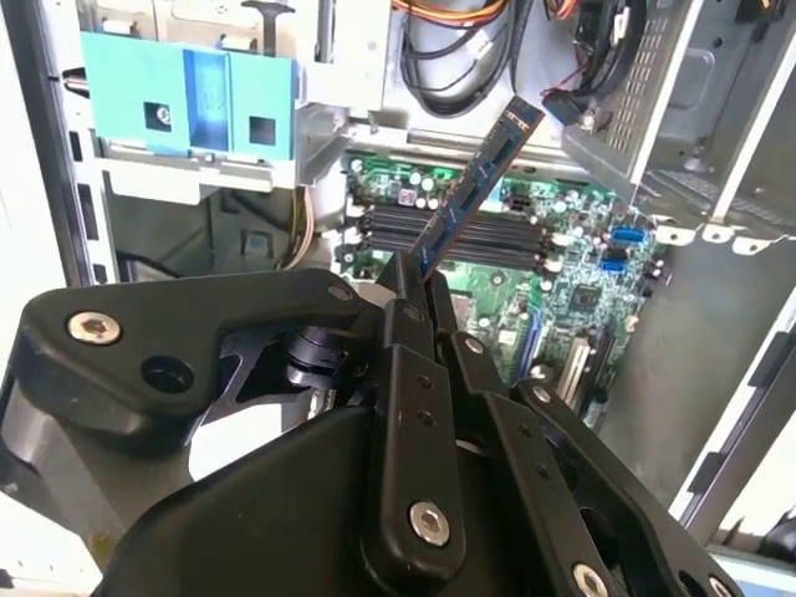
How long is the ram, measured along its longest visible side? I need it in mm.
~56 millimeters

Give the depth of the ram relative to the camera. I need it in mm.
~142 millimeters

